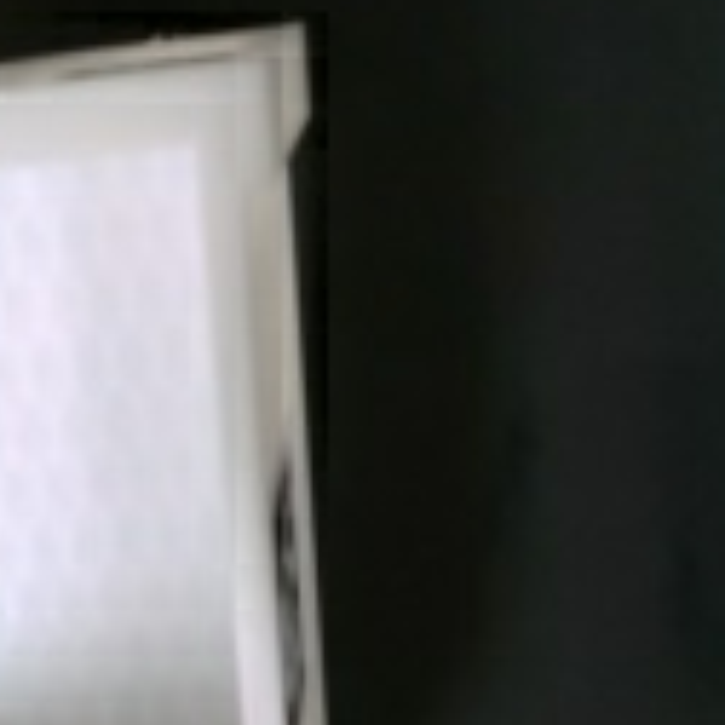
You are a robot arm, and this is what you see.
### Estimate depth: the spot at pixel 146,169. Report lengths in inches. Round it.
About 6 inches.

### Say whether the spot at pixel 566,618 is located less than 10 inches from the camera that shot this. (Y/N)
Y.

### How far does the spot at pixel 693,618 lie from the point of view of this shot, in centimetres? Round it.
About 15 centimetres.

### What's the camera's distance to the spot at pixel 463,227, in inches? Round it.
About 6 inches.

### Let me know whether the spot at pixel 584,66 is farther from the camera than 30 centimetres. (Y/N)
N.

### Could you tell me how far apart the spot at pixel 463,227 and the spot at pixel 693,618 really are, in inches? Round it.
About 2 inches.

